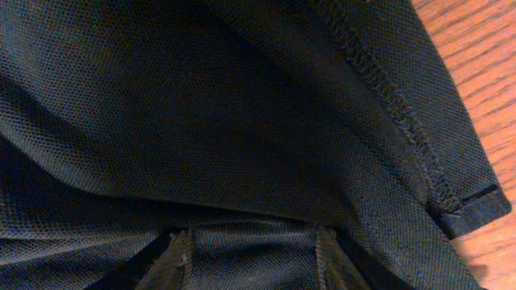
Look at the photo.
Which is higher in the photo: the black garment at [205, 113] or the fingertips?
the black garment at [205, 113]
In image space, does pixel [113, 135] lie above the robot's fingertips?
yes
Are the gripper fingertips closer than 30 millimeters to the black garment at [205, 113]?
no
